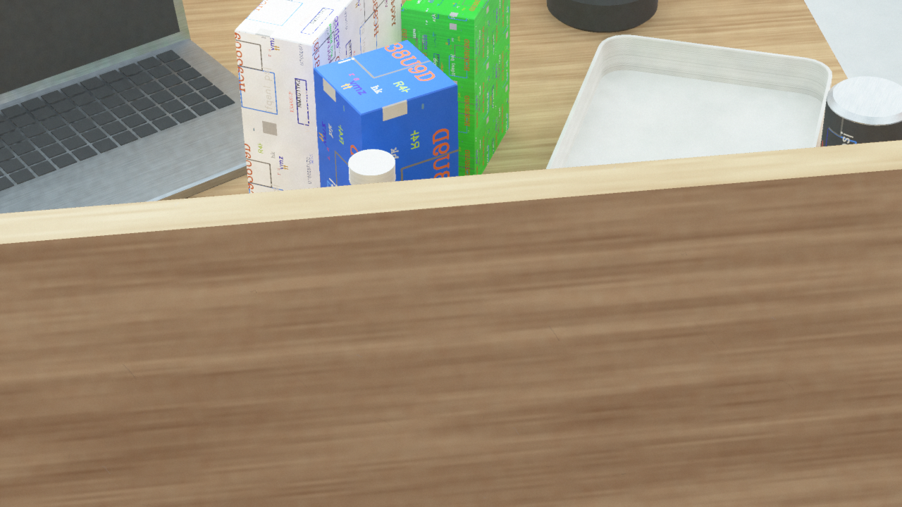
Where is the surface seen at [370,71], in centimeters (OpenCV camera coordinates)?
(-5.5, -12.4, 131.8)

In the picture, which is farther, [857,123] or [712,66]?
[712,66]

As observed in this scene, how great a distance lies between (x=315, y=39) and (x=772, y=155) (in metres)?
0.65

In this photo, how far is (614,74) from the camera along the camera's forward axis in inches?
67.54

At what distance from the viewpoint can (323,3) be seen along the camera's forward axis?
1408 mm

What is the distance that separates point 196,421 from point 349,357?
2.73 inches

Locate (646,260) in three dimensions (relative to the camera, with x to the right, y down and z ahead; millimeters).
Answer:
(78, 3, 770)

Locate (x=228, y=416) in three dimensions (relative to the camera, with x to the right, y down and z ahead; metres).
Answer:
(-0.091, 0.067, 0.790)

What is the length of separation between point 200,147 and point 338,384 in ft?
2.80

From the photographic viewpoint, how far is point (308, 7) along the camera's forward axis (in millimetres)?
1404

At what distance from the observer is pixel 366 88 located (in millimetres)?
1300

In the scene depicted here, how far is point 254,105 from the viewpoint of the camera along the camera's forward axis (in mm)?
1413

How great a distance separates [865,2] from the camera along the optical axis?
10.839 ft

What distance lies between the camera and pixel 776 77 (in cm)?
168.6

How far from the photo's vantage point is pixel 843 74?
5.634 feet

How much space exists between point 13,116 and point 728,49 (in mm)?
621

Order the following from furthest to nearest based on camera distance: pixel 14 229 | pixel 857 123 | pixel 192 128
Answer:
pixel 192 128 > pixel 857 123 > pixel 14 229

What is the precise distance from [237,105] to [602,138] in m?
0.32

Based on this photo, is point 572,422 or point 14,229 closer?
point 14,229

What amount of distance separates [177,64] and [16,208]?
24.2cm

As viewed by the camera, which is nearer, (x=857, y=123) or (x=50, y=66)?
(x=857, y=123)

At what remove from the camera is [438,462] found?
821 mm

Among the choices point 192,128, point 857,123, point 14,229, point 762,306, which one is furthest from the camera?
point 192,128
